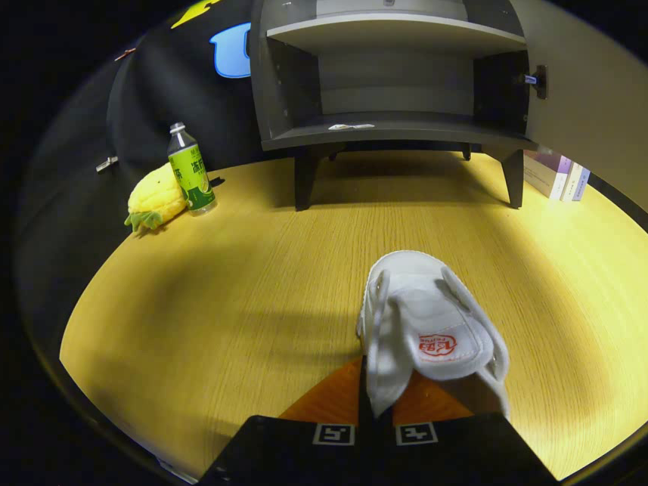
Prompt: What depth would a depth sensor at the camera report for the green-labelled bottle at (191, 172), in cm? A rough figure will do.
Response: 39

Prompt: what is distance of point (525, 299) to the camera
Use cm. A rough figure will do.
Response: 17

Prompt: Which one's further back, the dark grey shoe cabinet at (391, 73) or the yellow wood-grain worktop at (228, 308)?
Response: dark grey shoe cabinet

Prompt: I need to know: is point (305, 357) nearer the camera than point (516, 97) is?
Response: yes

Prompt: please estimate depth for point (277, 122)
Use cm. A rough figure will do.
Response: 30

